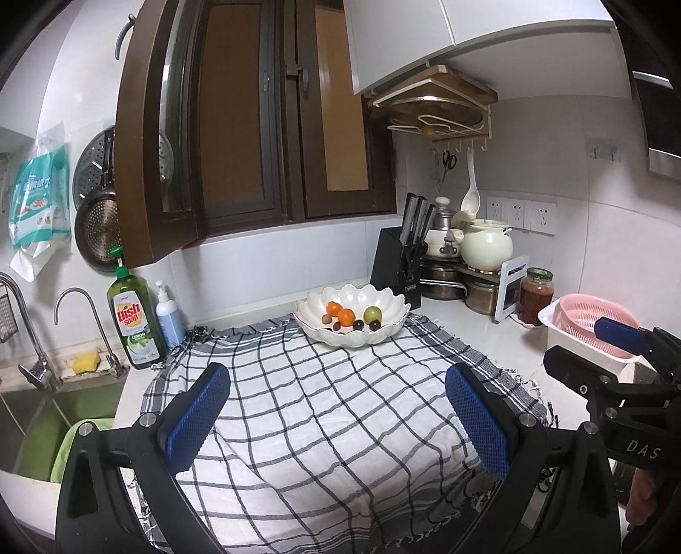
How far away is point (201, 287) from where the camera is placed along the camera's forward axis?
64.4 centimetres

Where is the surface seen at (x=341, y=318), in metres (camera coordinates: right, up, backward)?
(0.010, -0.074, -0.665)

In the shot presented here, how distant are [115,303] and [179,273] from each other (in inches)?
7.96

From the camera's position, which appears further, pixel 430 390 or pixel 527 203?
pixel 527 203

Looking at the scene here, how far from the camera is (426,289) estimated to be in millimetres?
826

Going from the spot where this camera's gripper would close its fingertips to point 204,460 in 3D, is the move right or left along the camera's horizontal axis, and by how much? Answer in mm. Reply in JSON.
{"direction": "left", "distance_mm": 199}

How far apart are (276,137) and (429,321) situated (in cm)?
74.4

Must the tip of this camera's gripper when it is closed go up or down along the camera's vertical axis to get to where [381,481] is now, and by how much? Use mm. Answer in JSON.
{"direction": "down", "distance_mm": 213}

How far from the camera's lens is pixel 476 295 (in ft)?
2.263

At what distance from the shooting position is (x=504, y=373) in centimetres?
42.4

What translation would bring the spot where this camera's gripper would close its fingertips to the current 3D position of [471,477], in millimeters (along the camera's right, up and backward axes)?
(186, -225, -127)

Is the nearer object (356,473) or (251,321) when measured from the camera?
(356,473)

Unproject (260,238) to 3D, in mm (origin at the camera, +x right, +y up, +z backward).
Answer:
(-212, 141, -686)

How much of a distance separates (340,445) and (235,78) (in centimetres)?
104.6

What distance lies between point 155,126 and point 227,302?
19.82 inches

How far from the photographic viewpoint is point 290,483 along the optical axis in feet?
0.892

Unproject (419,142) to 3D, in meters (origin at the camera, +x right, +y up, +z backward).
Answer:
(0.292, 0.529, -0.803)

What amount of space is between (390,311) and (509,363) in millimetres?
340

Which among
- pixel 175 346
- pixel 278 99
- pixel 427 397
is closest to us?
pixel 427 397

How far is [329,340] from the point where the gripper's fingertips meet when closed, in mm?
426

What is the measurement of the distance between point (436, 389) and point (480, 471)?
18.8cm

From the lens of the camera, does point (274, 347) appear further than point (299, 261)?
No

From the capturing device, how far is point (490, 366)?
1.494 ft

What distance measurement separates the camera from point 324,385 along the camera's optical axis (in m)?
0.471

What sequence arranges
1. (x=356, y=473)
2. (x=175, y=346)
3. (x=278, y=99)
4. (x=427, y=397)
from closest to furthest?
(x=356, y=473), (x=427, y=397), (x=175, y=346), (x=278, y=99)

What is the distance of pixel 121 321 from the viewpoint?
1.484 ft

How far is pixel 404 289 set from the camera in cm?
72.6
